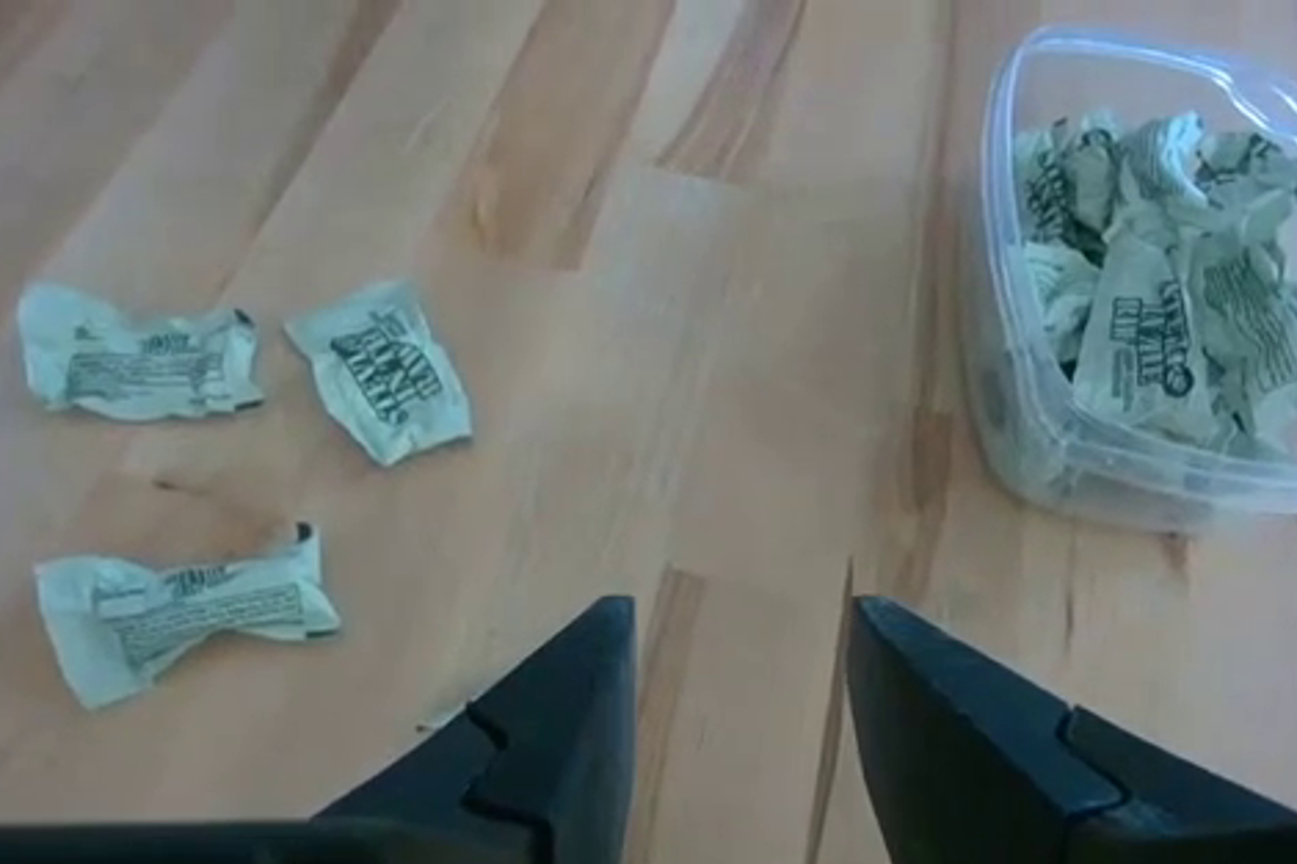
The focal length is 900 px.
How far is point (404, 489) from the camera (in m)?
0.214
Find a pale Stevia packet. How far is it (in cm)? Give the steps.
Location: (120, 368)
Opposite edges: (24, 343), (251, 375)
Span in pixels = sqrt((251 - 24)^2 + (375 - 343)^2) = 229 px
Actual span: about 5.1 cm
Distance = focal length * actual span / span in pixels = 900 * 5.1 / 229 = 20.0 cm
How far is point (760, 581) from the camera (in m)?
0.214
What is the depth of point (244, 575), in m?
0.187
